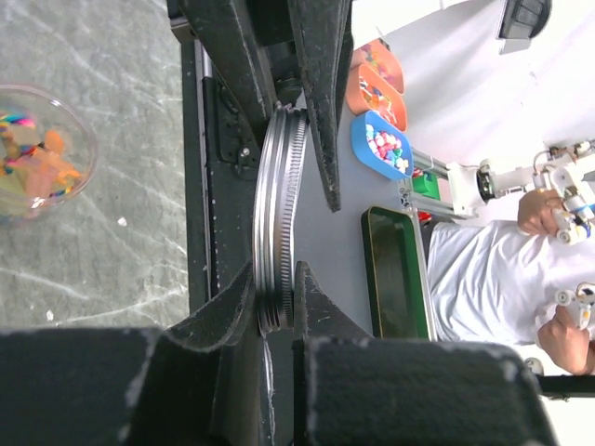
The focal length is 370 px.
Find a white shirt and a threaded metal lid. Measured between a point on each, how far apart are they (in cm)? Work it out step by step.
White shirt: pixel (484, 278), depth ≈ 90.1 cm
Threaded metal lid: pixel (272, 232), depth ≈ 11.0 cm
Gap in the image plane ≈ 49.4 cm
Depth gap = 90.1 − 11.0 = 79.1 cm
Distance = √(gap in the image plane² + depth gap²) = √(49.4² + 79.1²) = 93.3 cm
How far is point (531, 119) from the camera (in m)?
1.641
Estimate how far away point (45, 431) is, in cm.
2.9
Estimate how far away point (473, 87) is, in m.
1.330
